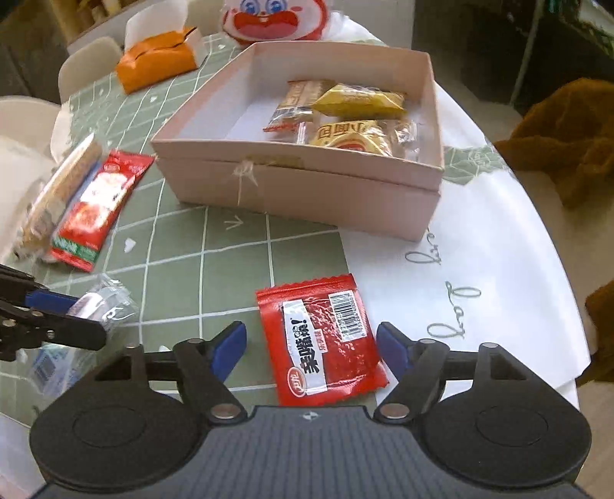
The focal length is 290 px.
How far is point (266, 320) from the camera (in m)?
0.14
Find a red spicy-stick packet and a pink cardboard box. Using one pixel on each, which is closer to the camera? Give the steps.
Red spicy-stick packet: at (322, 349), depth ~ 13.6 cm
Pink cardboard box: at (216, 154), depth ~ 17.0 cm
Depths: 13.6 < 17.0
Answer: red spicy-stick packet
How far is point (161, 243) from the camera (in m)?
0.21
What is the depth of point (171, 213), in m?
0.22
